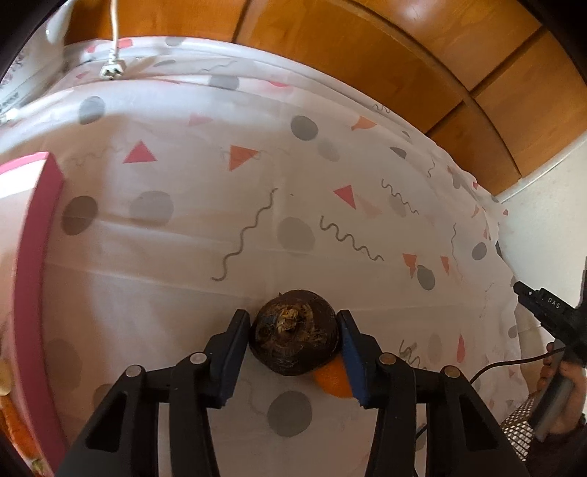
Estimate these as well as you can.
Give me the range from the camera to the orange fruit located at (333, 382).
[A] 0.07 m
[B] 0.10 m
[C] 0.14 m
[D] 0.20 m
[B]
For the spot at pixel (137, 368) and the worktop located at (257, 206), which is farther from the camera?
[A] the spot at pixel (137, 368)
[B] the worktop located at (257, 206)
[B]
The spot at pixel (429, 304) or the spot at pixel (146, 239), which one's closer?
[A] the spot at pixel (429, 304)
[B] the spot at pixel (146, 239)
[B]
